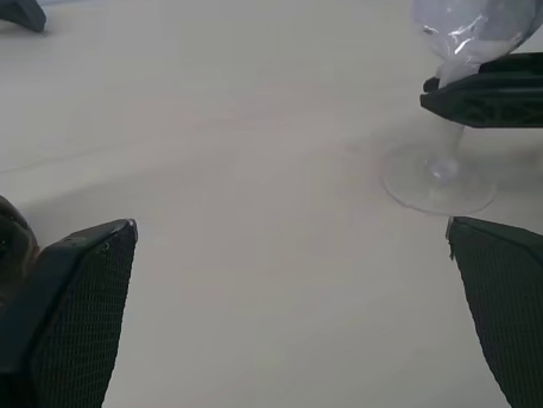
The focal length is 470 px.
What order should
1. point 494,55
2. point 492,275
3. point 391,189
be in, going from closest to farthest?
point 492,275 < point 494,55 < point 391,189

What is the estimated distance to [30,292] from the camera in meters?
0.065

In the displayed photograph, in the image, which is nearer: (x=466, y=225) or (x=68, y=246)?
(x=68, y=246)

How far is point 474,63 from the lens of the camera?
218 millimetres

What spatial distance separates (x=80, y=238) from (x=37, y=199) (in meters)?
0.225

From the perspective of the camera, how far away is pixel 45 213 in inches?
10.65

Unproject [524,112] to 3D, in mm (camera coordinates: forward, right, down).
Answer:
(216, 116, -42)

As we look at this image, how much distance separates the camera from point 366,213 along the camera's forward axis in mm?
267

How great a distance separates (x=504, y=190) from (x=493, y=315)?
0.212m

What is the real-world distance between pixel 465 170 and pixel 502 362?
0.741 feet

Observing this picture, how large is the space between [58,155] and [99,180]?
0.045m

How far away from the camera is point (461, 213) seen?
264mm

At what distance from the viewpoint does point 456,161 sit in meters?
0.296

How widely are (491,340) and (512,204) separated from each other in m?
0.204

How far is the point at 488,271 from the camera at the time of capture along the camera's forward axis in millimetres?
88

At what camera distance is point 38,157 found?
1.021 feet

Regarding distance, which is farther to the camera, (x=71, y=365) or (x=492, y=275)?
(x=492, y=275)

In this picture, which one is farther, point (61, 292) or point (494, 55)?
point (494, 55)

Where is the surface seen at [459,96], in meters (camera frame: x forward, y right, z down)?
(0.225, 0.090, -0.051)

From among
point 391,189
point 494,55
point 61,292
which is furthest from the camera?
point 391,189

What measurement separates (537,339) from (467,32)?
17.2cm

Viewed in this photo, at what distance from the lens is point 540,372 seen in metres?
0.074

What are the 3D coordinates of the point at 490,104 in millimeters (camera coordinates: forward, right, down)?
(220, 102, -47)
